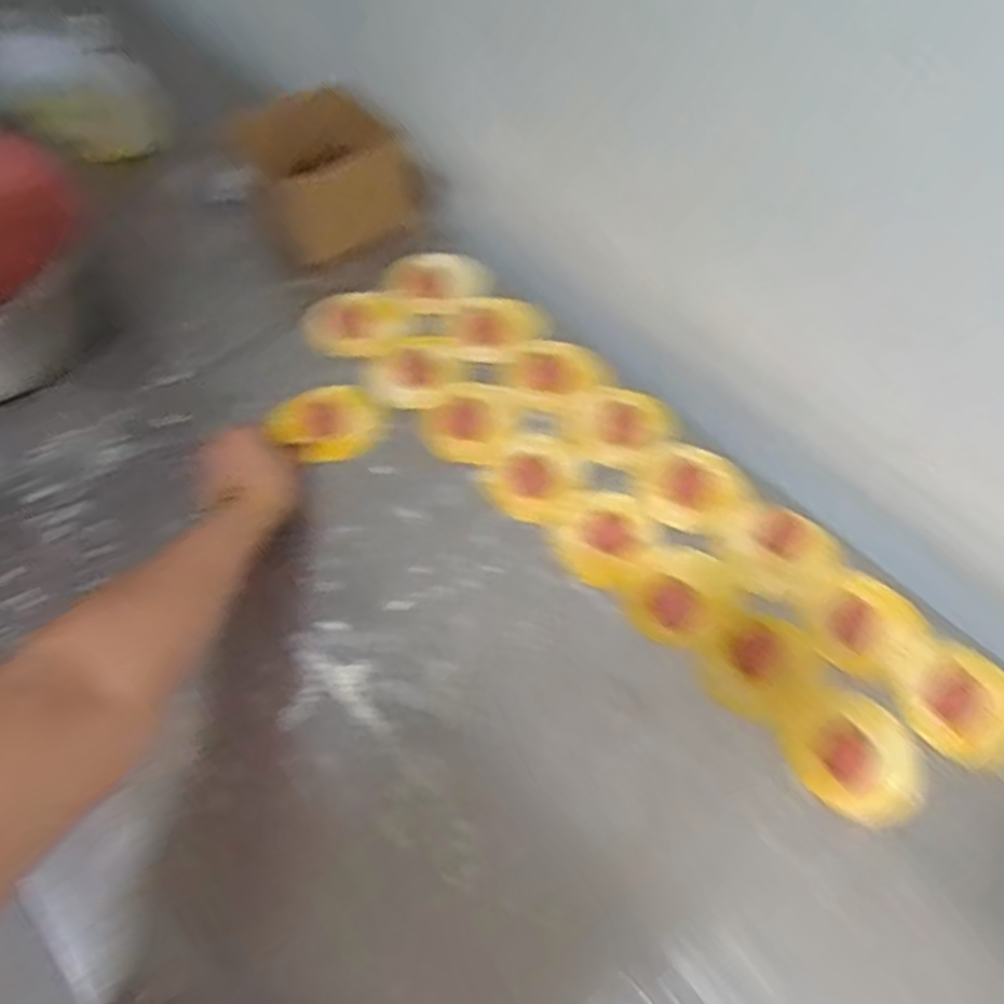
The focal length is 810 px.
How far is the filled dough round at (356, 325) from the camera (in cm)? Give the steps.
Endpoints: (301, 328), (409, 323)
Physical span ≈ 10.4 cm
Apparent span = √((409 - 301)² + (328 - 323)²) = 108 px
Depth = focal length × physical span / apparent span = 810 × 10.4 / 108 = 78.0 cm
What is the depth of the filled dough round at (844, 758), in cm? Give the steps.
Endpoints: (801, 706), (916, 813)
Physical span ≈ 10.6 cm
Apparent span = √((916 - 801)² + (813 - 706)²) = 157 px
Depth = focal length × physical span / apparent span = 810 × 10.6 / 157 = 54.7 cm
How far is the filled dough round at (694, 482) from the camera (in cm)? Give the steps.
Endpoints: (649, 514), (728, 460)
Physical span ≈ 8.0 cm
Apparent span = √((728 - 649)² + (514 - 460)²) = 96 px
Depth = focal length × physical span / apparent span = 810 × 8.0 / 96 = 67.5 cm
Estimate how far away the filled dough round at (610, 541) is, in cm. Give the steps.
Endpoints: (569, 572), (637, 504)
Physical span ≈ 7.7 cm
Apparent span = √((637 - 569)² + (572 - 504)²) = 96 px
Depth = focal length × physical span / apparent span = 810 × 7.7 / 96 = 65.0 cm
